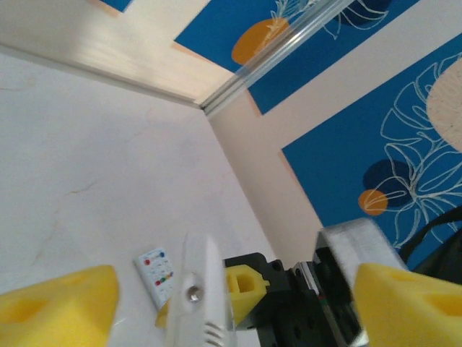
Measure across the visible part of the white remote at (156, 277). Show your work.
Actual span ≈ 4.4 cm
Endpoints: (145, 284), (172, 270)
Apparent span = √((172 - 145)² + (284 - 270)²) = 30 px
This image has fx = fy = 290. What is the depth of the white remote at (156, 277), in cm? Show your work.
Distance = focal length · actual span / apparent span = 290 · 4.4 / 30 = 42.5 cm
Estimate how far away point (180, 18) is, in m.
0.549
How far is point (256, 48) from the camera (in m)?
0.748
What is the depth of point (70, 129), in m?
0.435
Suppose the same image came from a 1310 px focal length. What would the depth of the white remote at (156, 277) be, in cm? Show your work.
Distance = focal length · actual span / apparent span = 1310 · 4.4 / 30 = 192.1 cm
